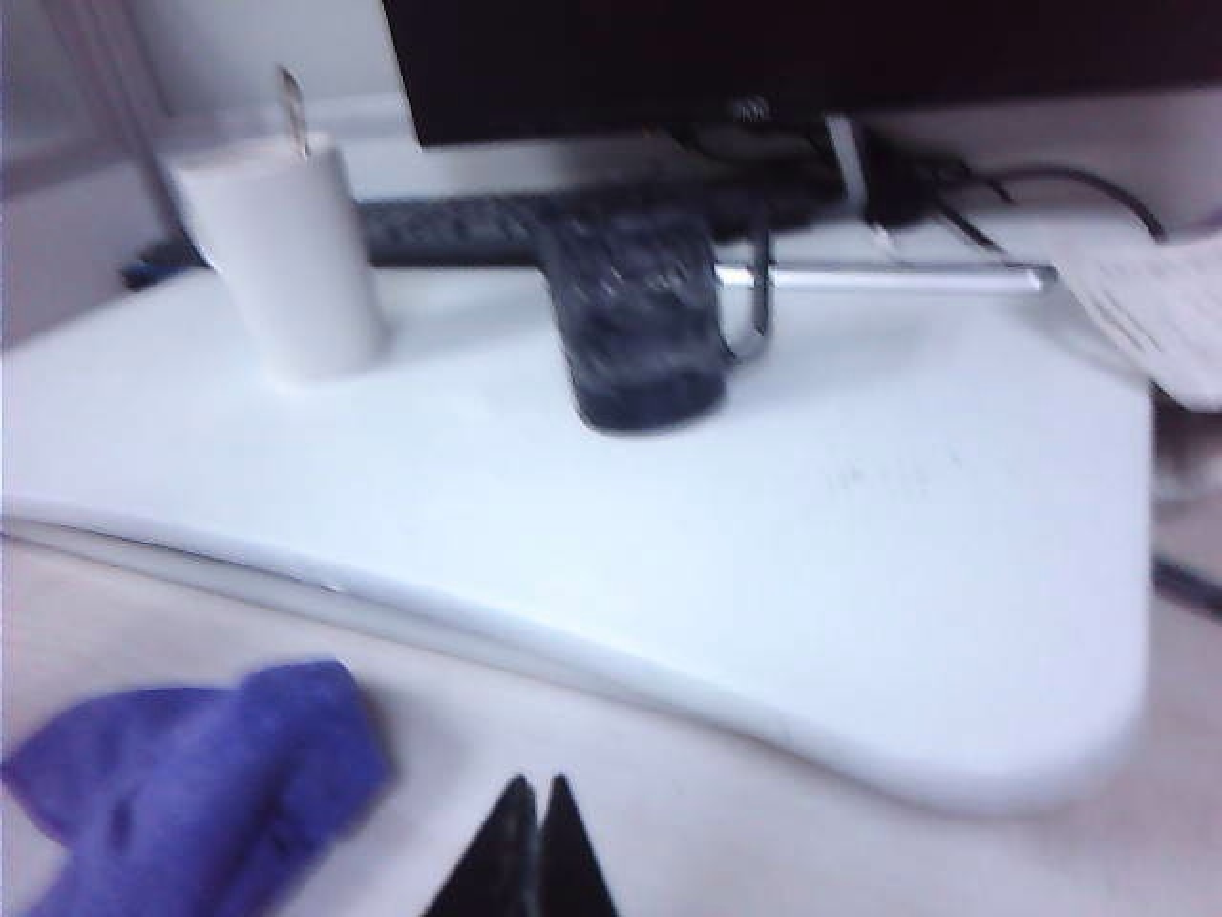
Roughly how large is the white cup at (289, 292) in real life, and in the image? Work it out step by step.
Actual size ≈ 14.5 cm
Opposite edges: (251, 141), (311, 378)
Size in pixels = √((311 − 251)² + (378 − 141)²) = 244 px
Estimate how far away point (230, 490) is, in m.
0.400
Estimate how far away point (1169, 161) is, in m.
0.525
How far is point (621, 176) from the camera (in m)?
0.704
